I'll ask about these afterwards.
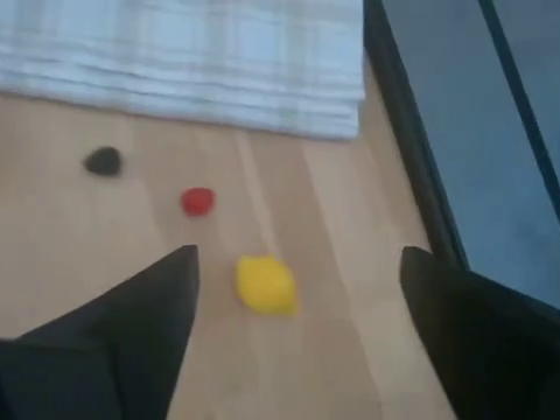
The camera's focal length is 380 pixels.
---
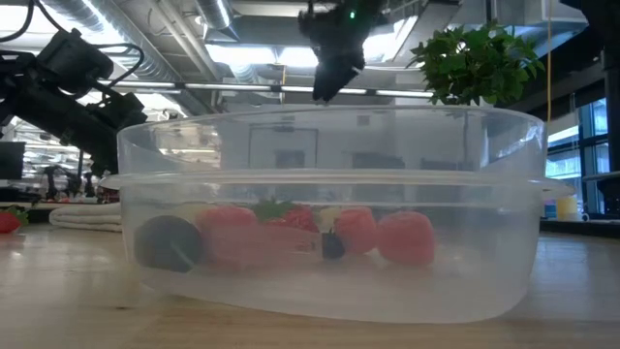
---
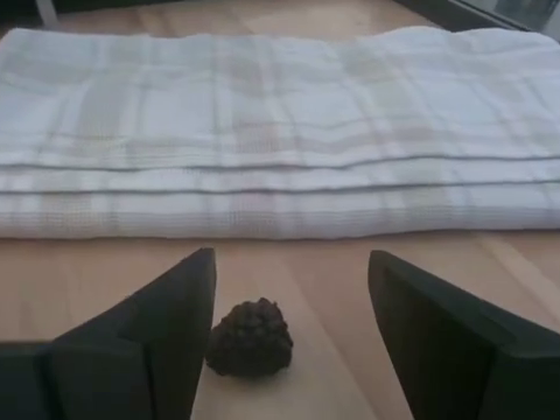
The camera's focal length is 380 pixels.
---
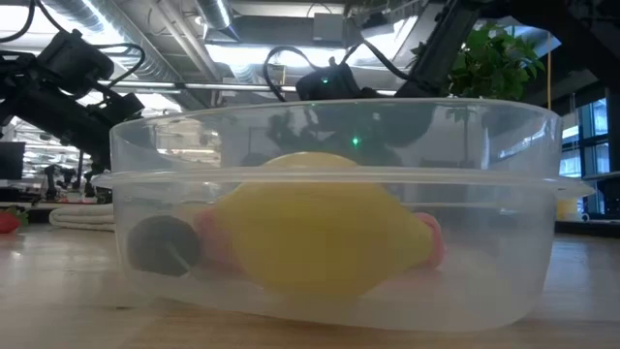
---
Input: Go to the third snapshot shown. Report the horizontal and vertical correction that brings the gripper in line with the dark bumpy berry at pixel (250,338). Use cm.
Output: left by 1.3 centimetres, then down by 1.7 centimetres
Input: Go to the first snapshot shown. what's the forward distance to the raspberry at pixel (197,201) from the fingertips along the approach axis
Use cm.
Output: 18.7 centimetres
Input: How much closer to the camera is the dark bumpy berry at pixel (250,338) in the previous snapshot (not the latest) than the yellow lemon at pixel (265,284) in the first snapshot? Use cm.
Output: 18.2 centimetres
